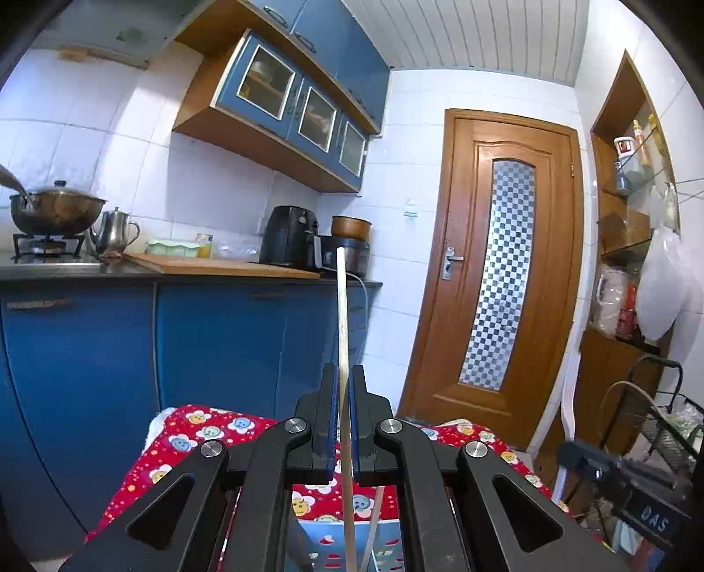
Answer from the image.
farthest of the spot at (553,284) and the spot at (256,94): The spot at (553,284)
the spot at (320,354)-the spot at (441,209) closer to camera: The spot at (320,354)
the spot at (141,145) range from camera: 67 cm
